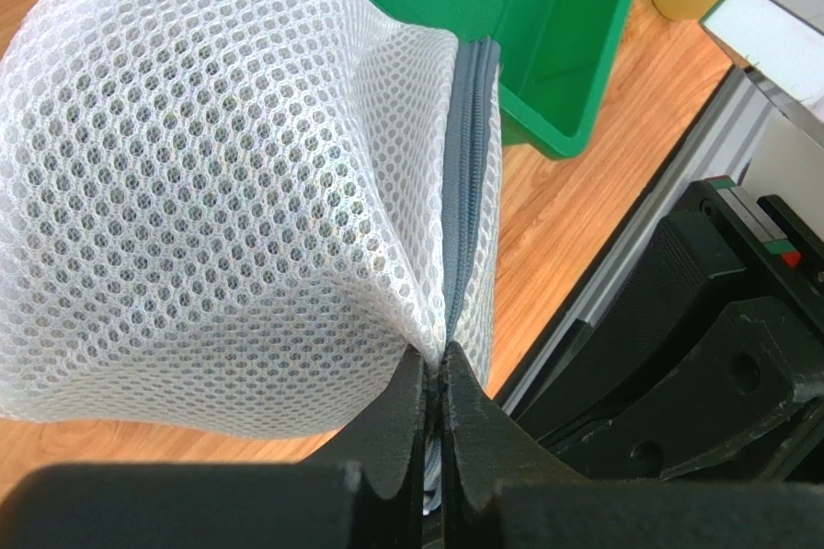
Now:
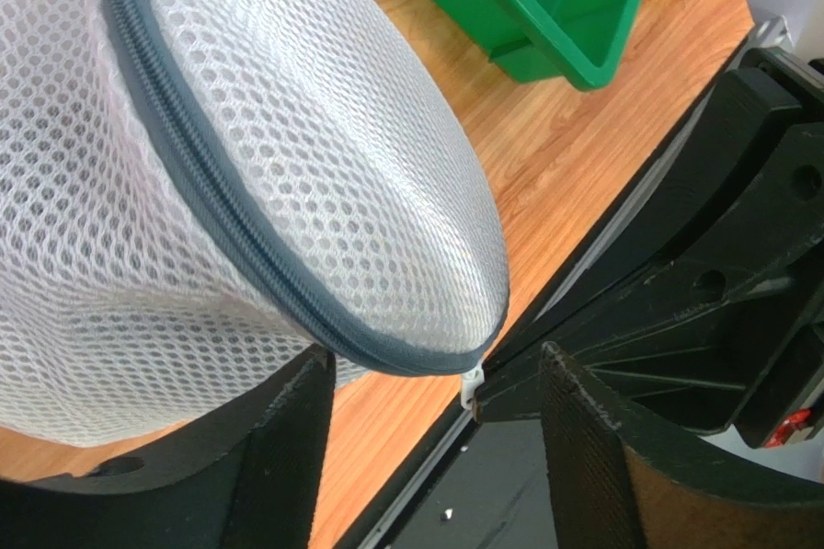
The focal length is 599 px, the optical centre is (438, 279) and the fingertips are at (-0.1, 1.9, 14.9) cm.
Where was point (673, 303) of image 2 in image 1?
[610, 470]
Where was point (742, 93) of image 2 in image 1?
[681, 252]
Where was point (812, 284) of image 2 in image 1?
[759, 464]
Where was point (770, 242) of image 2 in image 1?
[708, 426]
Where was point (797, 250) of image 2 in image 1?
[737, 443]
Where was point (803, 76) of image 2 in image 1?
[748, 224]
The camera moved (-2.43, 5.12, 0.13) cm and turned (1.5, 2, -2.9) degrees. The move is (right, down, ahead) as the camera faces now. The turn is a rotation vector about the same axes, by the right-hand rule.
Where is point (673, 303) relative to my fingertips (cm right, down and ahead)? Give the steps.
In image 1: (610, 470)
Lens distortion: small
Without the rotation = (610, 470) rotated by (-1.5, -2, 2.9) degrees = (579, 494)
Parallax in y = 494 - 303 = 191 px
Pixels from centre = 494 - 279 = 215 px
Depth = (focal length * move down - pixels from centre * move ahead) / parallax = (599 * 5.12 - 215 * 0.13) / 191 = (3066.88 - 27.95) / 191 = 3038.93 / 191 = 15.9 cm
Right of the camera = (x - centre x) * depth / focal length = (673 - 438) * 15.9 / 599 = 6.2 cm
Down from the camera = (y - centre y) * depth / focal length = (303 - 279) * 15.9 / 599 = 0.6 cm
Offset = (right, down, depth) - fingertips = (6.2, 0.6, 15.9) - (-0.1, 1.9, 14.9) = (6.3, -1.3, 1.0) cm
Would closing now pinch that exact spot? no
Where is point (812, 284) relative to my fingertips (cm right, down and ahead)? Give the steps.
In image 1: (759, 464)
Lens distortion: small
Without the rotation = (759, 464) rotated by (-1.5, -2, 2.9) degrees = (725, 493)
Parallax in y = 493 - 284 = 209 px
Pixels from centre = 493 - 279 = 214 px
Depth = (focal length * move down - pixels from centre * move ahead) / parallax = (599 * 5.12 - 214 * 0.13) / 209 = (3066.88 - 27.82) / 209 = 3039.06 / 209 = 14.5 cm
Right of the camera = (x - centre x) * depth / focal length = (812 - 438) * 14.5 / 599 = 9.1 cm
Down from the camera = (y - centre y) * depth / focal length = (284 - 279) * 14.5 / 599 = 0.1 cm
Offset = (right, down, depth) - fingertips = (9.1, 0.1, 14.5) - (-0.1, 1.9, 14.9) = (9.2, -1.8, -0.4) cm
Would closing now pinch that exact spot? no
